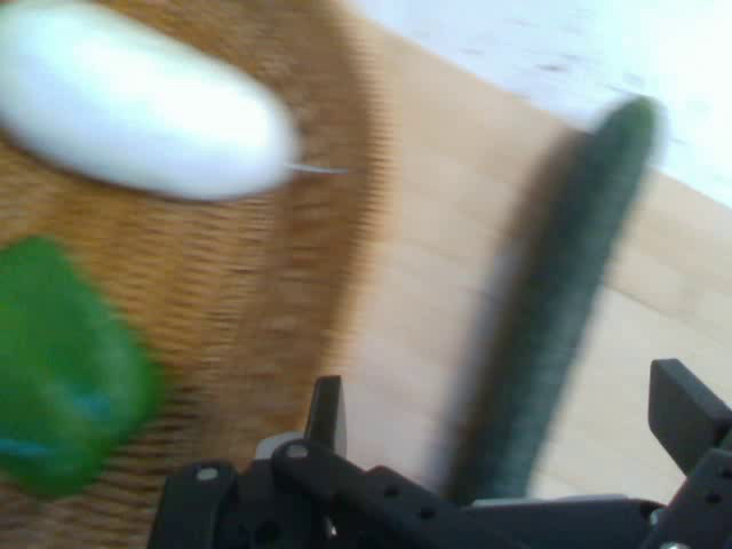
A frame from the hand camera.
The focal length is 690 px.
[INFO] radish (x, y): (x=137, y=102)
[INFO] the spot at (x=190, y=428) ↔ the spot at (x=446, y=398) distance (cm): 11.2
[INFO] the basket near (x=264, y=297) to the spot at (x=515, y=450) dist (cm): 11.8
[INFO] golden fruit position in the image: Not in the image
